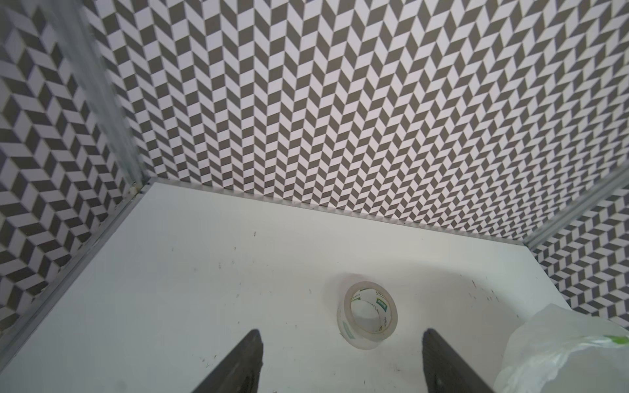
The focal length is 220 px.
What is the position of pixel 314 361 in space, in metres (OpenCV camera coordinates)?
(-0.035, 0.231, 0.362)

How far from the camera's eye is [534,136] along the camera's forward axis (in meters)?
0.49

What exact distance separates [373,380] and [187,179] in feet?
1.88

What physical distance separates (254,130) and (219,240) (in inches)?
9.11

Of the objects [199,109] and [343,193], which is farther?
[343,193]

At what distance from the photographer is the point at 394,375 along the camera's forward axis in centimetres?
38.3

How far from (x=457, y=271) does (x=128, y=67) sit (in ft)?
2.67

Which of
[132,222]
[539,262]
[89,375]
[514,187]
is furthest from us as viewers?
[539,262]

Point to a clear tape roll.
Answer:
(366, 316)

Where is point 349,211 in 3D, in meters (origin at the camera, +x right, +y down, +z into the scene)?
(0.044, -0.002, 0.625)

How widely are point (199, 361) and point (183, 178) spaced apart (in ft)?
1.30

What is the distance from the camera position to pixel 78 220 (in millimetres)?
400

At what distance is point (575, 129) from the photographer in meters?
0.49

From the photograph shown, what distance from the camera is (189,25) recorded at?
34.5 centimetres

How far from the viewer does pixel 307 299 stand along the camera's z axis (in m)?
0.43

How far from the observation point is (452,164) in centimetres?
53.7

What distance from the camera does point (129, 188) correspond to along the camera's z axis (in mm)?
493

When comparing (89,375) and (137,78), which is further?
(137,78)
